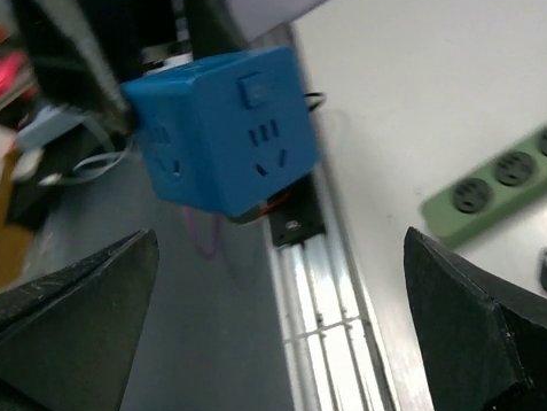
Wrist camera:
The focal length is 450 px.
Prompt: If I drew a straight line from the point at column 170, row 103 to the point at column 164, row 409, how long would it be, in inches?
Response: Around 18.0 inches.

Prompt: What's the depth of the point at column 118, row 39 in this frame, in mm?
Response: Somewhere near 253 millimeters.

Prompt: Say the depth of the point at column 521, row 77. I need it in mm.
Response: 464 millimeters, roughly.

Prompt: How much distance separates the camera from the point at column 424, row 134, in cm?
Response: 50.1 centimeters from the camera.

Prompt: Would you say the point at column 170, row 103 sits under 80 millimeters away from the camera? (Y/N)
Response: N

